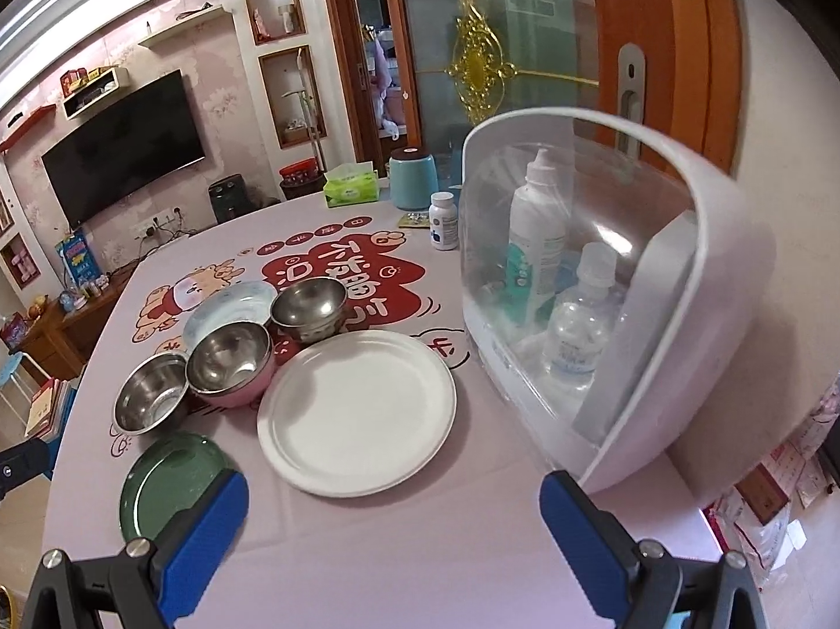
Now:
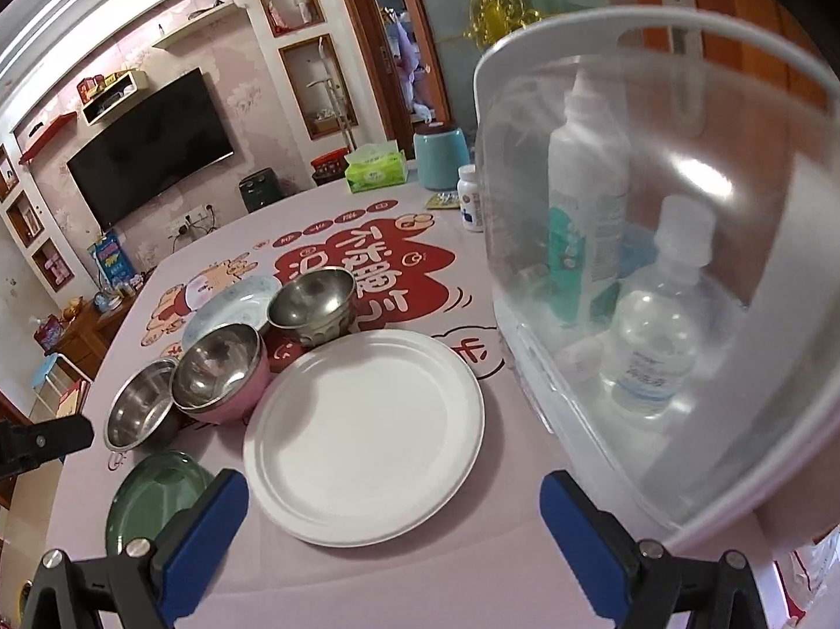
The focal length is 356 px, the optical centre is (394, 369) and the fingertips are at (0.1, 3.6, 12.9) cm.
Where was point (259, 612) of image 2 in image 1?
[282, 560]
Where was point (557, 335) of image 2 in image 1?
[511, 332]
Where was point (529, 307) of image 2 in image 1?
[491, 312]
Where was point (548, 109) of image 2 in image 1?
[510, 174]
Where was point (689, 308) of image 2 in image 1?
[600, 314]
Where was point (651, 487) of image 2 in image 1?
[579, 427]
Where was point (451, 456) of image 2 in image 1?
[432, 425]
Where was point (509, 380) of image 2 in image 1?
[473, 368]
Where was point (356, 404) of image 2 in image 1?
[351, 389]
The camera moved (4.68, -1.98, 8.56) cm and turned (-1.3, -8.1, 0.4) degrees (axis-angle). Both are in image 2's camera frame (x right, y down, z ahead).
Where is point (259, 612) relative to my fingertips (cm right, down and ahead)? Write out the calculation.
In image 1: (282, 560)
Lens distortion: too large to triangulate
Depth by eye: about 22.7 cm
Right of the camera: about -11.1 cm
Down from the camera: about 20.0 cm
Offset = (right, down, depth) - fingertips = (-11.1, 20.0, 22.7) - (0.1, 3.6, 12.9) = (-11.2, 16.4, 9.8) cm
Between the fingers? no
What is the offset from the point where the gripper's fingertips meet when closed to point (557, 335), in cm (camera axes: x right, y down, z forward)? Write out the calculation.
In image 1: (511, 332)
Lens distortion: too large to triangulate
Depth by eye: about 21.3 cm
Right of the camera: about 10.5 cm
Down from the camera: about -2.3 cm
Offset = (right, down, depth) - fingertips = (10.5, -2.3, 21.3) - (0.1, 3.6, 12.9) = (10.4, -5.9, 8.4) cm
Between the fingers? no
